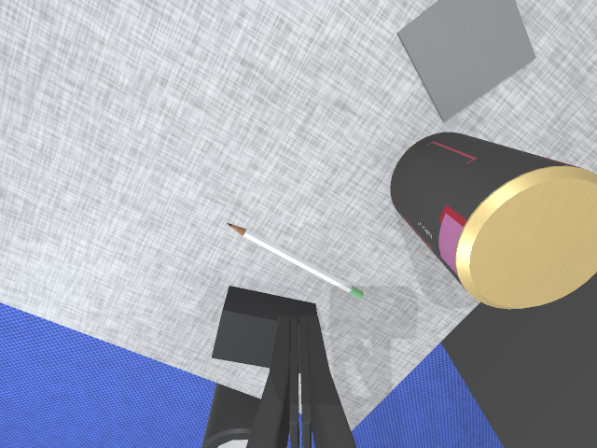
I'm checking: point x=392, y=304 further than 17 cm from the camera? (Y/N) Y.
Check the photo: how much farther is the block seen at x=255, y=325 than the can seen at x=500, y=217, in centimeters? 11.7
What's the range from the camera to the pencil seen at x=298, y=260, in centimeters? 26.0
What's the distance from my viewpoint to point x=79, y=115, in centimeters? 21.5
I want the one farther from the camera, point x=89, y=394 or the tile seen at x=465, y=49. point x=89, y=394
